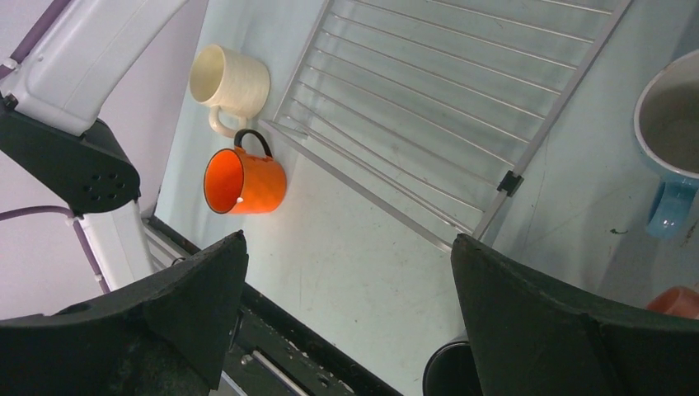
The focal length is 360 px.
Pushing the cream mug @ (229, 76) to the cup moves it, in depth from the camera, closer
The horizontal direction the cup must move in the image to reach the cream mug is left.
